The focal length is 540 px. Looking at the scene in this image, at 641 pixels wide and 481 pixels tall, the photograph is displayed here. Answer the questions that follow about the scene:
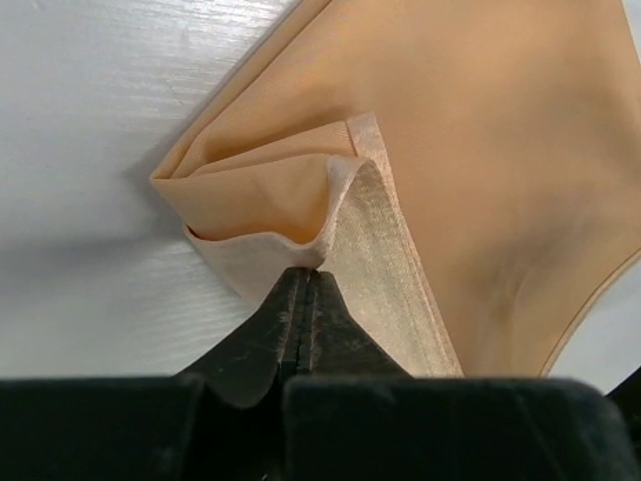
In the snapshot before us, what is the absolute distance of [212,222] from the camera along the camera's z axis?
0.161 metres

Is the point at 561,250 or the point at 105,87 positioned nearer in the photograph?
the point at 105,87

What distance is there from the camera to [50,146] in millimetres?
137

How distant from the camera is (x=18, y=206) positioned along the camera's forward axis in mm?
138

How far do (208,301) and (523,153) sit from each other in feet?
0.497

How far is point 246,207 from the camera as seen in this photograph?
16.0 cm

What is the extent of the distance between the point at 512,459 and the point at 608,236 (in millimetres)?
307

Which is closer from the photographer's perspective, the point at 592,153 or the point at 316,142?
the point at 316,142

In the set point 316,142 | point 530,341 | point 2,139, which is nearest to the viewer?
point 2,139

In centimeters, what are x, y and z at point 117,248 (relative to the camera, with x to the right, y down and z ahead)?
(-5.8, 0.2, 15.5)

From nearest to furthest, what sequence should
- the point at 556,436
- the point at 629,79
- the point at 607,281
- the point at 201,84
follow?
the point at 556,436 → the point at 201,84 → the point at 629,79 → the point at 607,281

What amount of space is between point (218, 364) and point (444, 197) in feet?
0.514

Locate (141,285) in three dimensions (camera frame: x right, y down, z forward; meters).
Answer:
(-0.054, 0.014, 0.163)

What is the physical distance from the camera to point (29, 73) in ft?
0.421

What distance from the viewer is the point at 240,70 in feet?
0.510

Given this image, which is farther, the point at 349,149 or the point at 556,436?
the point at 349,149

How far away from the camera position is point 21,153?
0.134 meters

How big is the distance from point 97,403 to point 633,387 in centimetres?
18.2

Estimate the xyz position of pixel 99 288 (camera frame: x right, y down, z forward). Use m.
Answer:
(-0.063, 0.014, 0.157)

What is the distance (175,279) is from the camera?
0.168 meters

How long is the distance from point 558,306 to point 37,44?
10.77 inches

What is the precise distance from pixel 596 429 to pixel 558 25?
0.752 ft

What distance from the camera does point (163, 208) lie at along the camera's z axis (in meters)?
0.158
